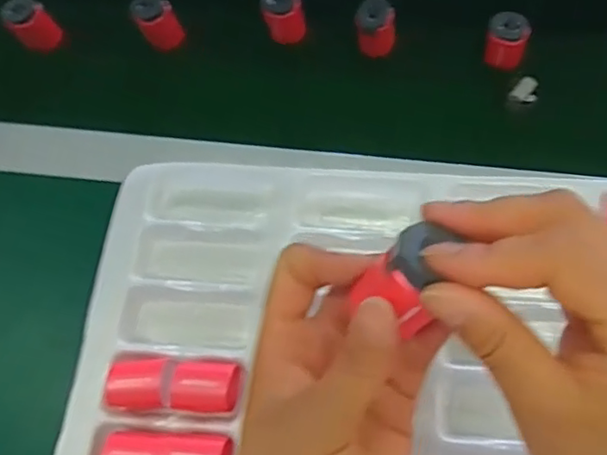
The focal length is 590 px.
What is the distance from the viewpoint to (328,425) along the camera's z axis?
0.733 feet

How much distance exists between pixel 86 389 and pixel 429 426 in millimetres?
222

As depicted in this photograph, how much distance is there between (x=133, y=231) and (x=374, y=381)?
0.891 feet

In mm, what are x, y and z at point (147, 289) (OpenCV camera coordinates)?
(-106, 42, 436)

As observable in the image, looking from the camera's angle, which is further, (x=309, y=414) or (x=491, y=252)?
(x=309, y=414)

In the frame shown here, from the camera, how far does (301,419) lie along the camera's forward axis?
0.23 metres

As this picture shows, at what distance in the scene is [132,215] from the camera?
44.5cm

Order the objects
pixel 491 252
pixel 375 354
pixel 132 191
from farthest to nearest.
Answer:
pixel 132 191 > pixel 375 354 > pixel 491 252

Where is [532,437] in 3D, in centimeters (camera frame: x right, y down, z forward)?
(7.8, 7.2, 19.9)

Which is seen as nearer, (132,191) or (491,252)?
(491,252)

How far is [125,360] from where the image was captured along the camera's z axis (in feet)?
1.33

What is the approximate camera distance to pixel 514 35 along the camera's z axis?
0.45 m

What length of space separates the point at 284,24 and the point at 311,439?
1.198 feet

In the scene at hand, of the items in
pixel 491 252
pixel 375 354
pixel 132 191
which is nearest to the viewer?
pixel 491 252

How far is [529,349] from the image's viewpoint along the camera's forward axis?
19.4 cm

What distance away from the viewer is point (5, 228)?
2.741ft

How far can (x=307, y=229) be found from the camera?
42.9cm

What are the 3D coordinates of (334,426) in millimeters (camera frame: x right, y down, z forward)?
(12, 73, 222)

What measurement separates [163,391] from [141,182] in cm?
15.1

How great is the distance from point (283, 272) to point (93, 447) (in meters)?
0.22

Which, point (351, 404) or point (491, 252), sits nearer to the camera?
point (491, 252)

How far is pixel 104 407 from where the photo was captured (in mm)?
401

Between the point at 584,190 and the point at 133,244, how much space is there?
1.063 feet
